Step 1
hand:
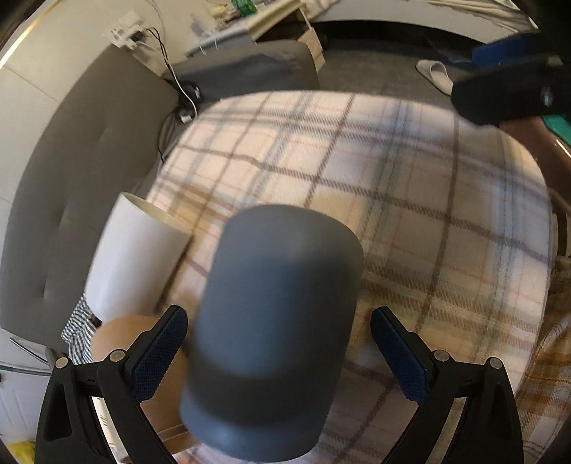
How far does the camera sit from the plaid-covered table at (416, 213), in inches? It's roughly 5 in from the lens.
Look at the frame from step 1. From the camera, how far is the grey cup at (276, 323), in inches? The grey cup at (276, 323) sits about 3 in away.
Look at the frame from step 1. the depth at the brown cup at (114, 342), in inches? I'd say 4 in.
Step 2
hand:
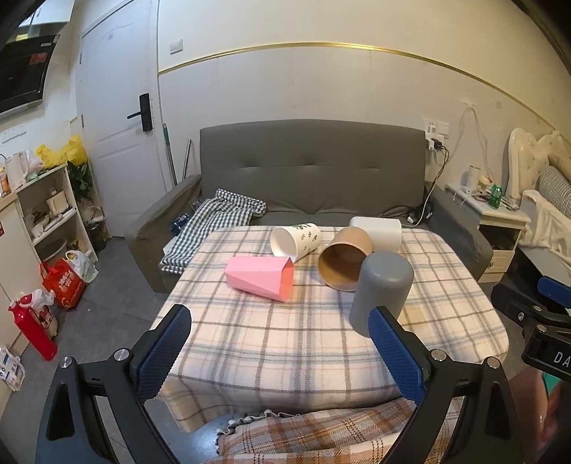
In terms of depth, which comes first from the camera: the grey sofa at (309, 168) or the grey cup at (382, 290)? the grey cup
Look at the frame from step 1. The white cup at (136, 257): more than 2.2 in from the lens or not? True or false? True.
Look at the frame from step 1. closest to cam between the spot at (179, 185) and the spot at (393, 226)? The spot at (393, 226), it seems.
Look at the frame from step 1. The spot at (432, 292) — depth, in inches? 4 in.
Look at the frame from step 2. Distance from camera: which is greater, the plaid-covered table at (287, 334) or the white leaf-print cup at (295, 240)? The white leaf-print cup is farther.
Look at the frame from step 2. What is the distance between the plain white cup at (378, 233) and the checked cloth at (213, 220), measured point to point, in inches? Just about 28 in.
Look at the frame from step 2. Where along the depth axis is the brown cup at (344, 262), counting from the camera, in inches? It's about 16 in away.
